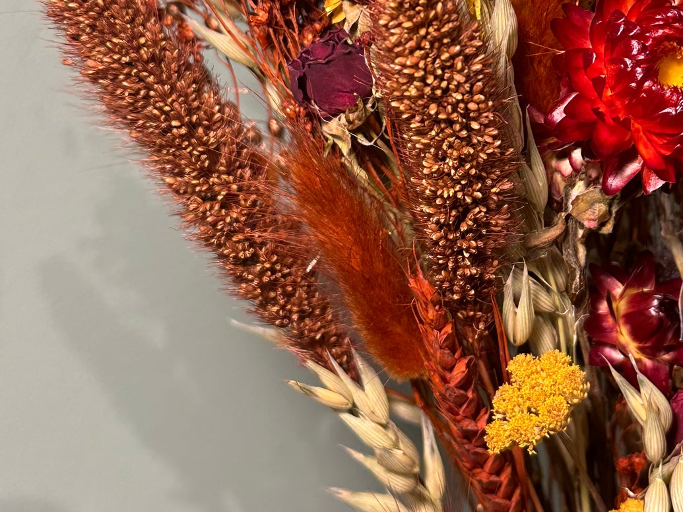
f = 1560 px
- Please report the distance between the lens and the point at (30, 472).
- 50.4 centimetres
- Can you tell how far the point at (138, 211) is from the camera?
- 50.1 centimetres
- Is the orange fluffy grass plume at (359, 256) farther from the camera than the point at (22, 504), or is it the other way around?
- the point at (22, 504)
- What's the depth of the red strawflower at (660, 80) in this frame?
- 33.1 centimetres
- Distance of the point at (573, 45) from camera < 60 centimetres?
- yes
